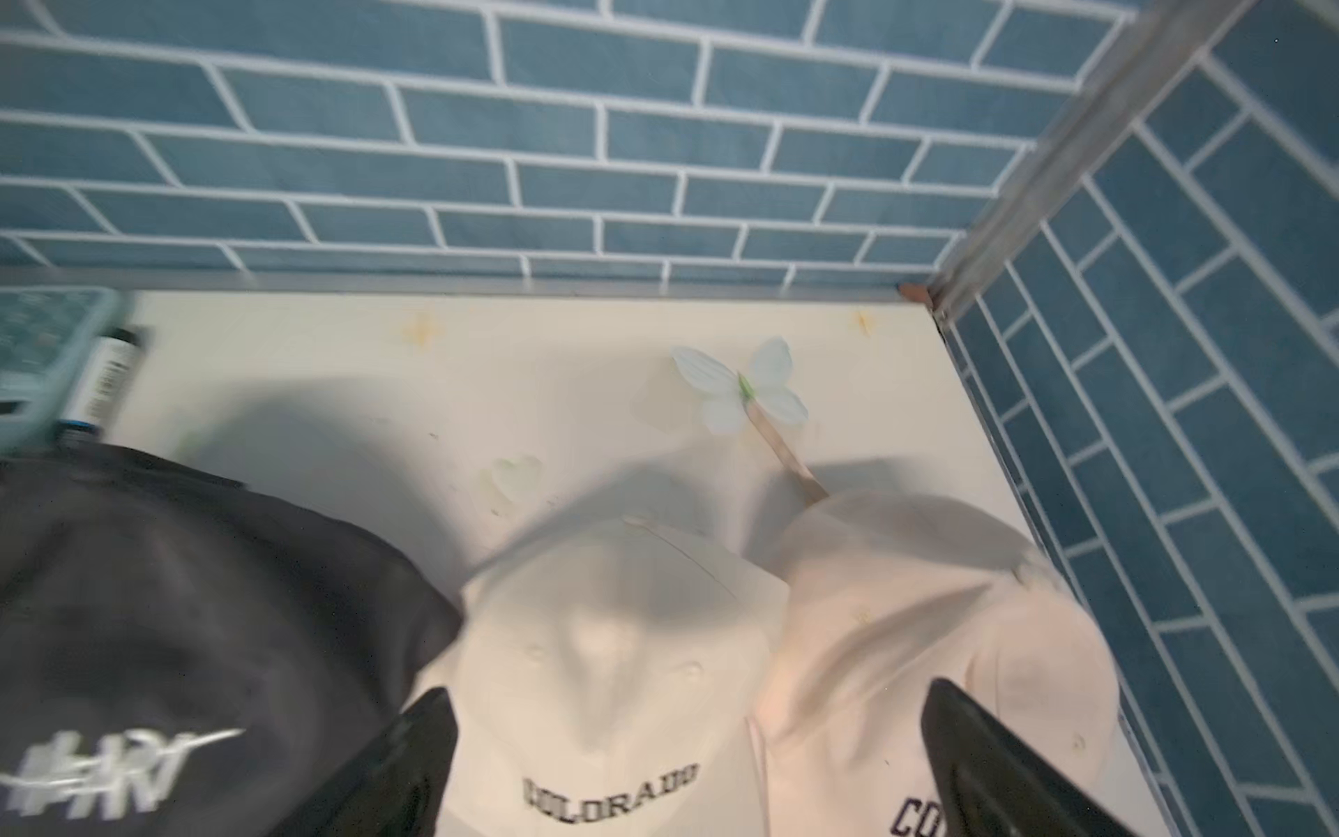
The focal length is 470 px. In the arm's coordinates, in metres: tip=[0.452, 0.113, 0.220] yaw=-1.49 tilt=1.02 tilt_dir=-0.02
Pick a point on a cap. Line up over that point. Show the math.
Cap: pixel (602, 672)
Going straight down, the gripper lands at: (632, 722)
Error right in the picture ≈ -0.015 m
Error up in the picture ≈ 0.016 m
Picture right, in the arm's axes = (cos(yaw), sin(yaw)) = (cos(-1.49), sin(-1.49)) = (0.081, -0.997)
Picture up, in the arm's axes = (-sin(yaw), cos(yaw)) = (0.997, 0.081)
Move = error right × picture right + error up × picture up = -0.015 × (0.081, -0.997) + 0.016 × (0.997, 0.081) = (0.015, 0.016) m
Goal = tip + move = (0.452, 0.113) + (0.015, 0.016) = (0.467, 0.129) m
Distance to move = √(0.015² + 0.016²) = 0.022 m
Lined up before the move (within 0.02 m)? 0.022 ≥ 0.02, so no
